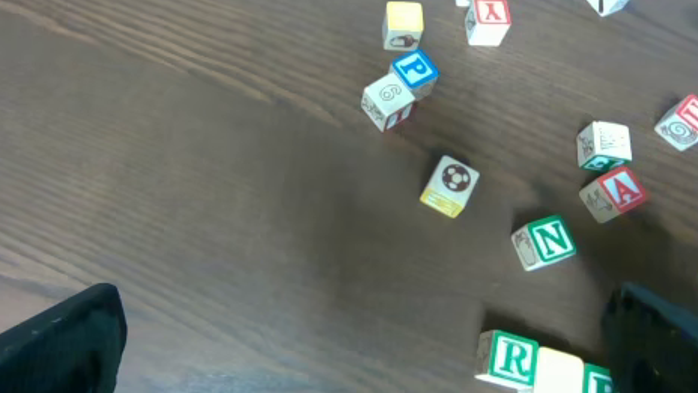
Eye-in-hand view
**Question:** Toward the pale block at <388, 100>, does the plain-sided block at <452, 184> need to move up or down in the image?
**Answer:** up

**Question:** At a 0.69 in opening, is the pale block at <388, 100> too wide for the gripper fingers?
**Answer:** yes

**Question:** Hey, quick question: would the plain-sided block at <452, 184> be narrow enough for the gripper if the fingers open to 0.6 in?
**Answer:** no

